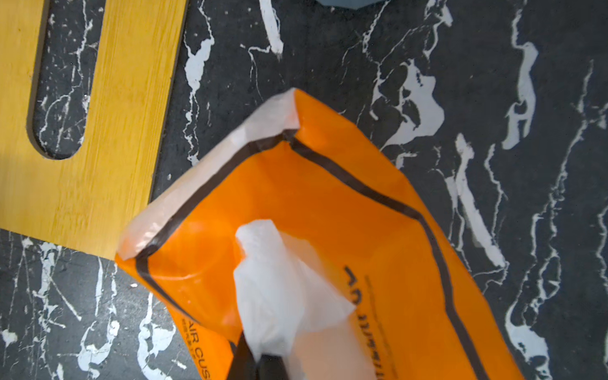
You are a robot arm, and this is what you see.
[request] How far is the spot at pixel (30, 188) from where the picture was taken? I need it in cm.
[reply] 14.6 cm from the camera.
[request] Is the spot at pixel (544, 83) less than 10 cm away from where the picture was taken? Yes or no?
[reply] No.
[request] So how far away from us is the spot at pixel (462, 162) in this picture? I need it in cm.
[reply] About 17.3 cm.
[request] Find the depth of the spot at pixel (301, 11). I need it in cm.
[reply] 15.5 cm or so.
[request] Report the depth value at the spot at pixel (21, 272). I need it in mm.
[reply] Around 154 mm.
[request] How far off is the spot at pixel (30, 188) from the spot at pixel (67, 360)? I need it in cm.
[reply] I'd say 10.7 cm.
